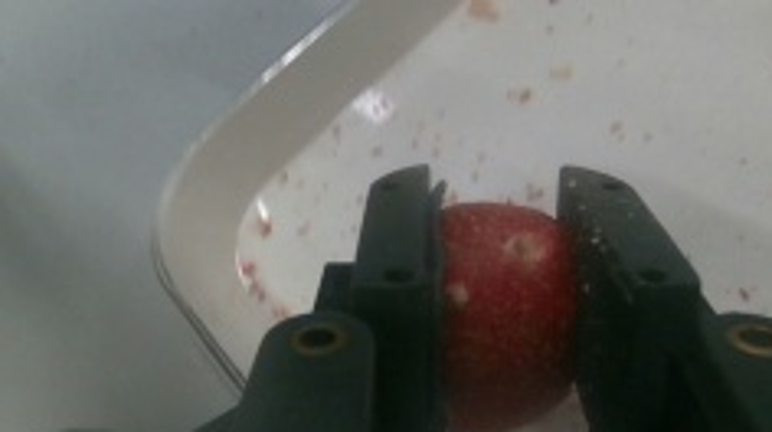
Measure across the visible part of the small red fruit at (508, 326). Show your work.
True size: about 2.6 cm
Opposite edges: (508, 207), (508, 427)
Size in the image = 427 - 207 = 220 px
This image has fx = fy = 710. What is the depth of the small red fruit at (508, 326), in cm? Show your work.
Depth = focal length * true size / size in the image = 710 * 2.6 / 220 = 8.4 cm
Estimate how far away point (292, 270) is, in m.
0.14
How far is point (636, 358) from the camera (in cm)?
7.1
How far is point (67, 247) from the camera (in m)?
0.17
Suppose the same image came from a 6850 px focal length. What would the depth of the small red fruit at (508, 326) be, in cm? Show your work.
Depth = focal length * true size / size in the image = 6850 * 2.6 / 220 = 81.0 cm
